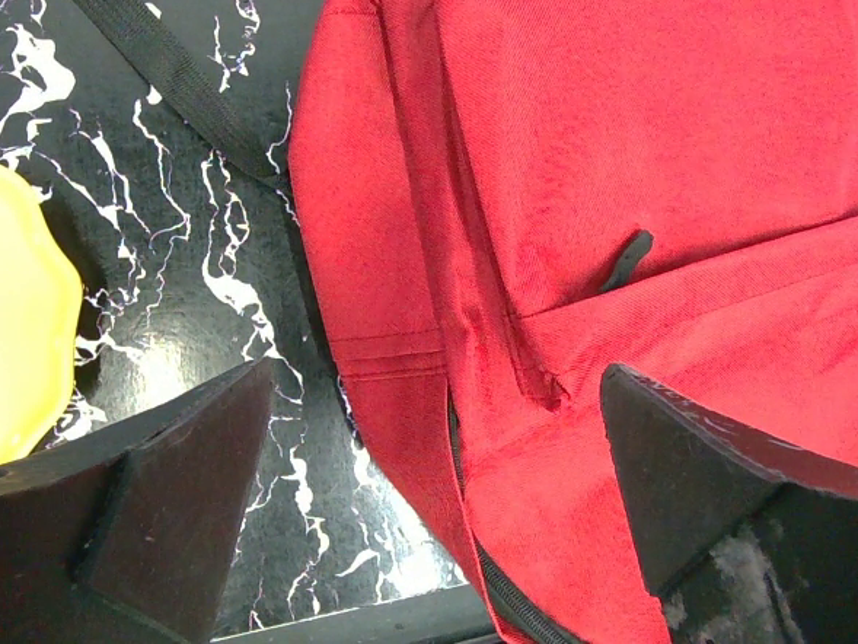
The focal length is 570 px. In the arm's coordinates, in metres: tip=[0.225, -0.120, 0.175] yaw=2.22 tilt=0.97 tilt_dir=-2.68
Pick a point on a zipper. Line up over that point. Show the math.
Zipper: at (513, 606)
Where the gripper would land: (366, 360)
Gap right in the image: about 0.069 m
Gap up in the image: about -0.113 m
Image right, in the arm's axes = (cos(yaw), sin(yaw)) = (cos(2.22), sin(2.22)) = (-0.605, 0.797)
Image up, in the arm's axes = (-sin(yaw), cos(yaw)) = (-0.797, -0.605)
Move = gap right * image right + gap up * image up = 0.069 * (-0.605, 0.797) + (-0.113) * (-0.797, -0.605) = (0.048, 0.123) m
New position = tip + move = (0.225, -0.120) + (0.048, 0.123) = (0.273, 0.003) m
Distance to move = sqrt(0.048^2 + 0.123^2) = 0.132 m
Already lined up (within 0.02 m)? 0.132 >= 0.02, so no
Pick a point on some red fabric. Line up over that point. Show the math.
Red fabric: at (513, 108)
Where the gripper would land: (366, 360)
Gap right in the image: about 0.047 m
Gap up in the image: about 0.101 m
Image right, in the arm's axes = (cos(yaw), sin(yaw)) = (cos(2.22), sin(2.22)) = (-0.605, 0.797)
Image up, in the arm's axes = (-sin(yaw), cos(yaw)) = (-0.797, -0.605)
Move = gap right * image right + gap up * image up = 0.047 * (-0.605, 0.797) + 0.101 * (-0.797, -0.605) = (-0.109, -0.024) m
New position = tip + move = (0.225, -0.120) + (-0.109, -0.024) = (0.116, -0.144) m
Distance to move = sqrt((-0.109)^2 + (-0.024)^2) = 0.112 m
Already lined up (within 0.02 m)? 0.112 >= 0.02, so no
